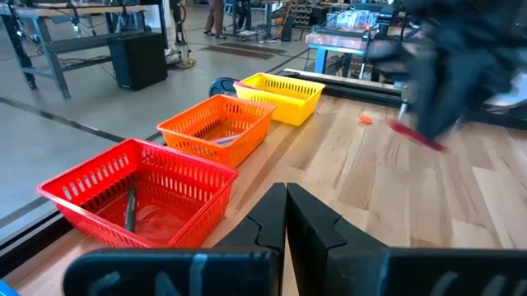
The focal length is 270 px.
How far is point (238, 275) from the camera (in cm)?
3.5
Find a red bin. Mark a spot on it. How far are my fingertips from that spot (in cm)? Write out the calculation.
Where the fingertips would meet: at (290, 197), depth ~ 11.0 cm
Red bin: at (140, 193), depth ~ 31.3 cm
Forward = object depth - fingertip depth = 31.3 - 11.0 = 20.3 cm
Right of the fingertips ~ -15.7 cm
Down from the fingertips ~ 3.2 cm
Total distance = sqrt(forward**2 + right**2 + down**2) = sqrt(20.3**2 + (-15.7)**2 + 3.2**2) = 25.9 cm
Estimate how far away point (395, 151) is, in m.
0.427
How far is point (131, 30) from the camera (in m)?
3.505
